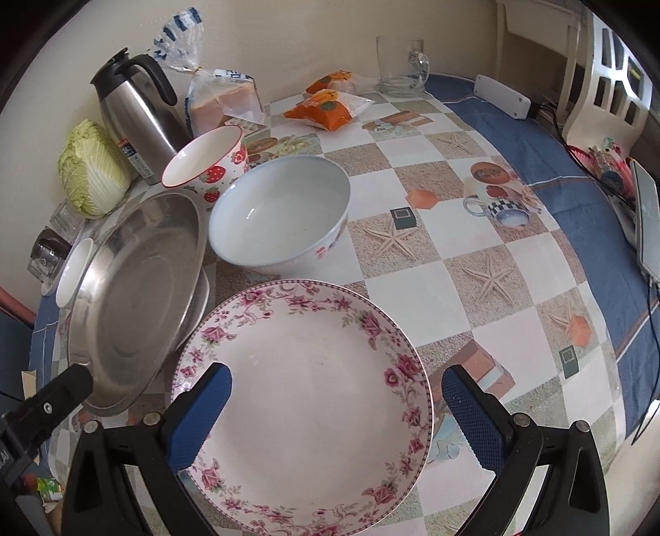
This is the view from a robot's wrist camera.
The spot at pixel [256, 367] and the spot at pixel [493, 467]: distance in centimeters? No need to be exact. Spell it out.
sixteen centimetres
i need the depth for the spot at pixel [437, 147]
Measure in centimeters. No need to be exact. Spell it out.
twenty-five centimetres
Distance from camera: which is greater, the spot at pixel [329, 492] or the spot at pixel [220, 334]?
the spot at pixel [220, 334]
